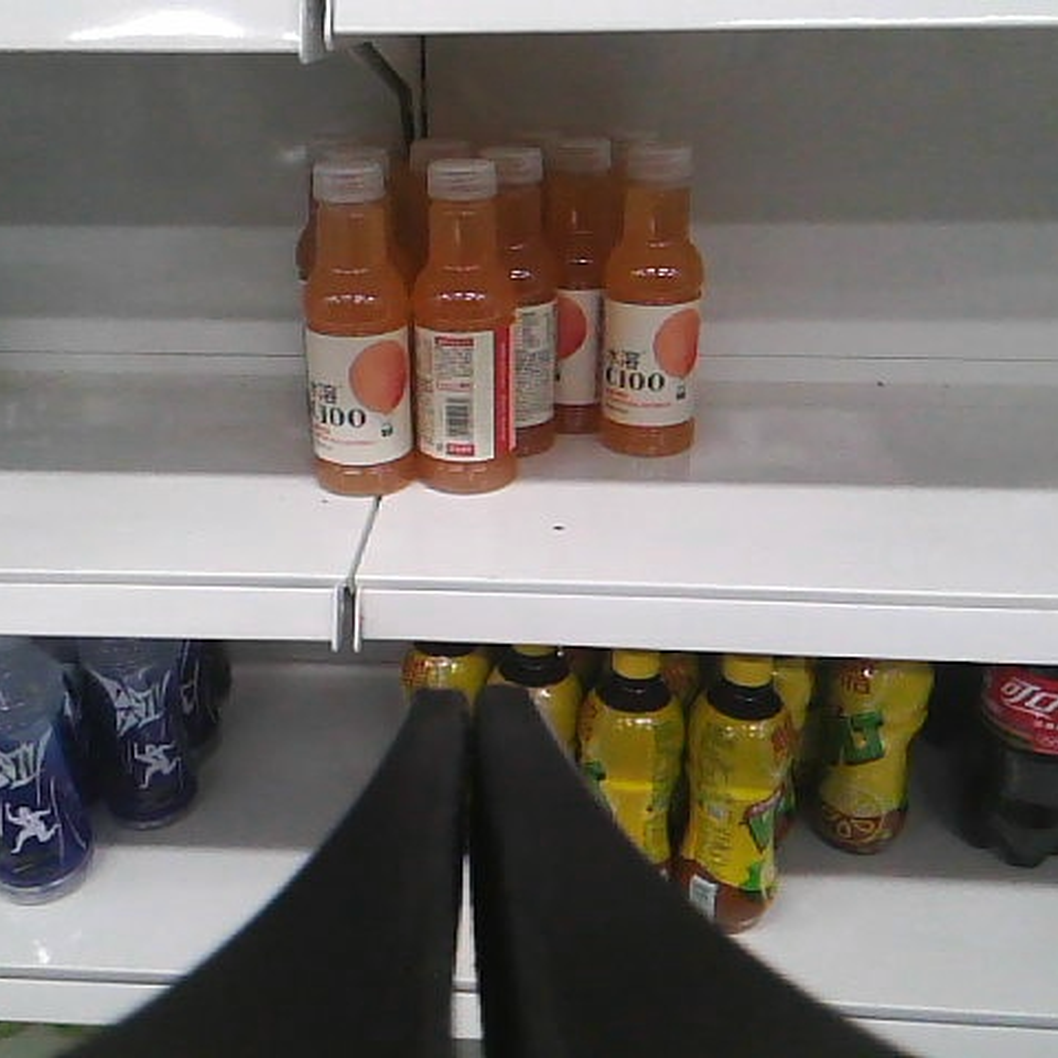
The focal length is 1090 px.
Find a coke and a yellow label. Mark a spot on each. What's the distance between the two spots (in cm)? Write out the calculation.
Coke: pixel (1045, 715), depth ≈ 72.7 cm
Yellow label: pixel (741, 759), depth ≈ 67.7 cm
Gap across the image ≈ 21.4 cm
Depth gap = 72.7 − 67.7 = 5.0 cm
Total distance = √(gap across the image² + depth gap²) = √(21.4² + 5.0²) = 22.0 cm
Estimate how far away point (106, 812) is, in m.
0.84
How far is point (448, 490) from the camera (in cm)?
67.8
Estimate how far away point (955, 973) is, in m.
0.70
